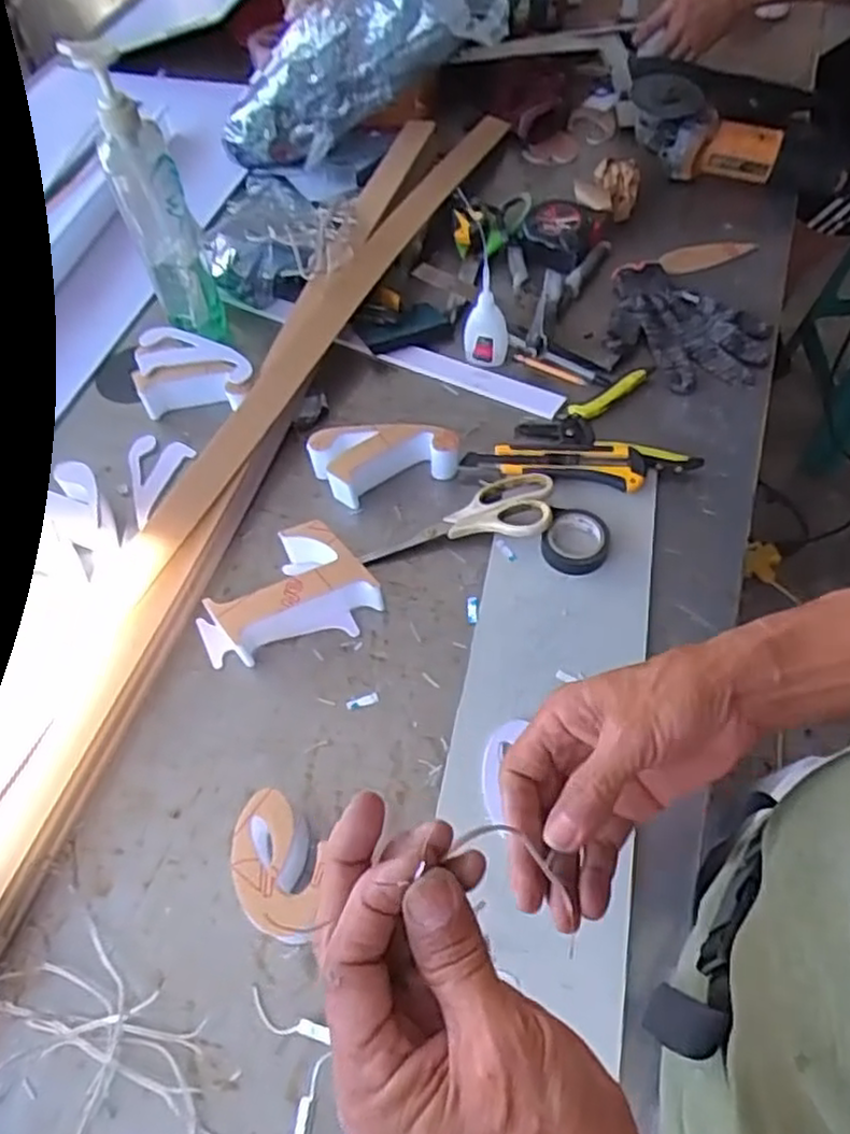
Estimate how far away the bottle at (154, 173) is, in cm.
74.2
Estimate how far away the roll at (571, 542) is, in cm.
65.4
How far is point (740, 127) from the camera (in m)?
0.895
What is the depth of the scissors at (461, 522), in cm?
68.2
